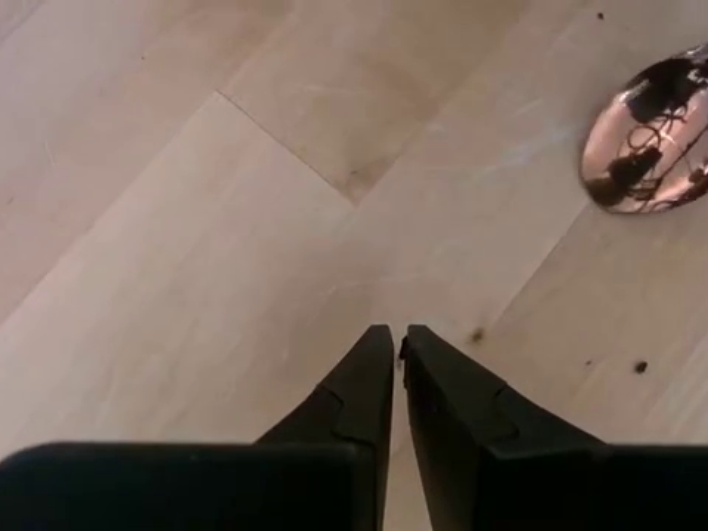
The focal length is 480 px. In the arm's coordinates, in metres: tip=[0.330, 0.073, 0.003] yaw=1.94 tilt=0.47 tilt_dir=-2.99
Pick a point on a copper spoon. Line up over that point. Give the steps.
Copper spoon: at (674, 106)
Spot straight below the gripper: (394, 351)
Error right in the picture ≈ 0.072 m
Error up in the picture ≈ 0.061 m
Picture right, in the arm's axes = (cos(yaw), sin(yaw)) = (cos(1.94), sin(1.94)) = (-0.361, 0.933)
Picture up, in the arm's axes = (-sin(yaw), cos(yaw)) = (-0.933, -0.361)
Move = error right * picture right + error up * picture up = 0.072 * (-0.361, 0.933) + 0.061 * (-0.933, -0.361) = (-0.083, 0.045) m
Goal = tip + move = (0.330, 0.073) + (-0.083, 0.045) = (0.247, 0.118) m
Length of the move = sqrt((-0.083)^2 + 0.045^2) = 0.094 m
Already lined up (within 0.02 m)? 0.094 >= 0.02, so no
